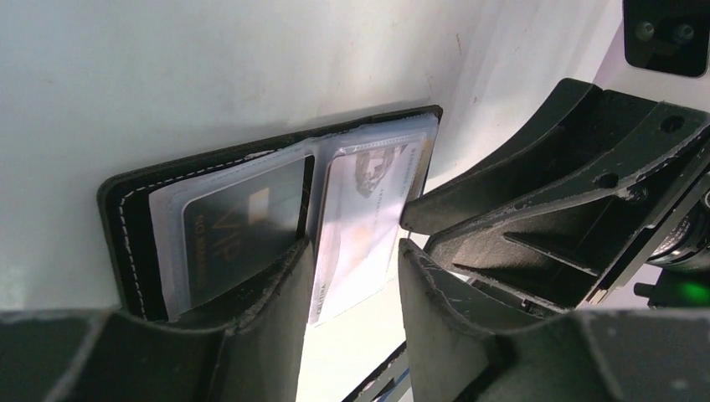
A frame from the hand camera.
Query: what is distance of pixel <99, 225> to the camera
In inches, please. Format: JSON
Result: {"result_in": 3.4}
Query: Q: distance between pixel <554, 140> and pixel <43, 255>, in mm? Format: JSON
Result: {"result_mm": 210}
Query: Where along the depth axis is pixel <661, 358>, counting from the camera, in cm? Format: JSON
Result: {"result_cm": 3.1}
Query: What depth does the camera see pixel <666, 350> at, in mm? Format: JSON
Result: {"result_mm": 31}
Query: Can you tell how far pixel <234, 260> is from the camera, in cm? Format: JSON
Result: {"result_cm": 11.9}
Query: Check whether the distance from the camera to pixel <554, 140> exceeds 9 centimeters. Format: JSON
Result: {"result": true}
